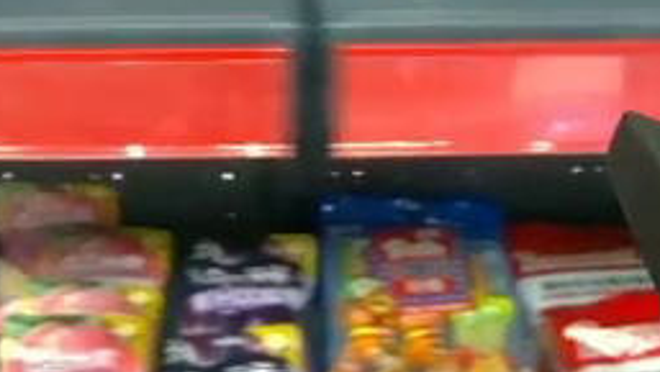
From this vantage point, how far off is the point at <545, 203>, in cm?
78.1 cm
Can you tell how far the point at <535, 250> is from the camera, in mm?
760 mm
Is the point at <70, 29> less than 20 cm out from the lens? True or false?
false
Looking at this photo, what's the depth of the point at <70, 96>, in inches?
11.5 in
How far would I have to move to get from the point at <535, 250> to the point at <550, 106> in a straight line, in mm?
467 mm
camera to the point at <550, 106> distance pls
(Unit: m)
0.310 m
